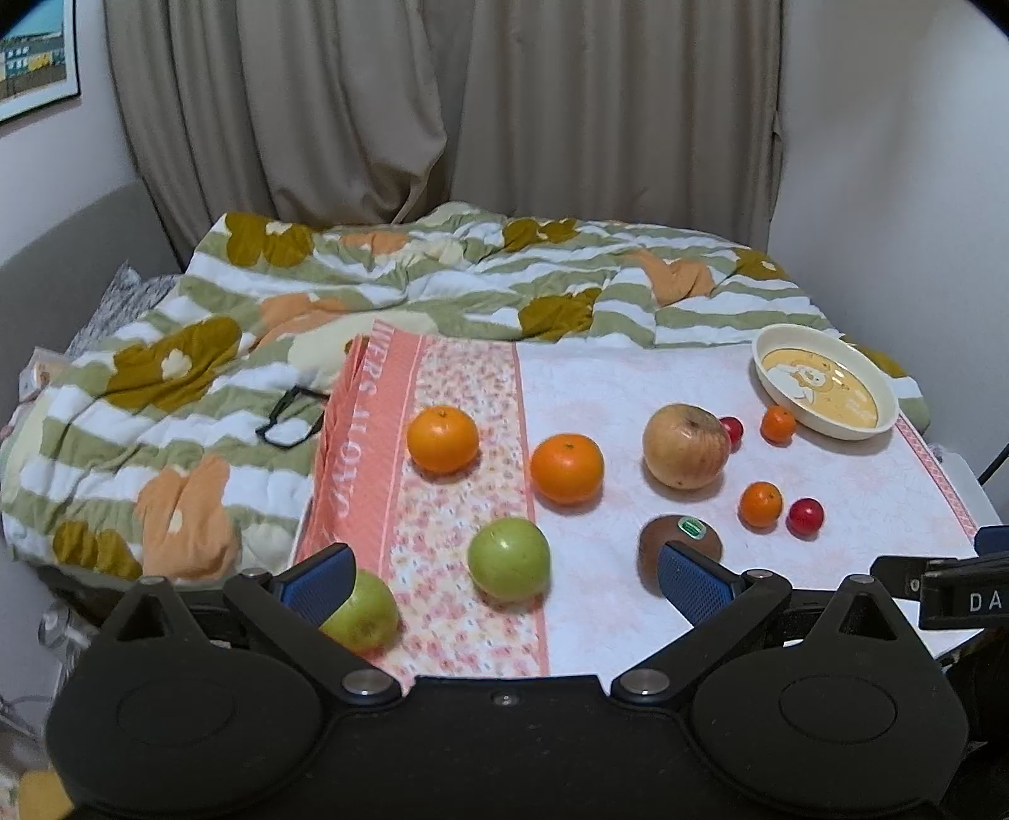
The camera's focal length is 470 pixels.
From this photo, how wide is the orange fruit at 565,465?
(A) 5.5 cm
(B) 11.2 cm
A

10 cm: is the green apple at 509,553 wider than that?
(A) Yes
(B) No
B

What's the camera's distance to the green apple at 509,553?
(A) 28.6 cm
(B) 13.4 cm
A

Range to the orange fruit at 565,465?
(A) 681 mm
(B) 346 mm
B

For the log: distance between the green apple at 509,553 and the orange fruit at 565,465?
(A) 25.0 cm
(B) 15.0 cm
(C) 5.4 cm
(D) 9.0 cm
D

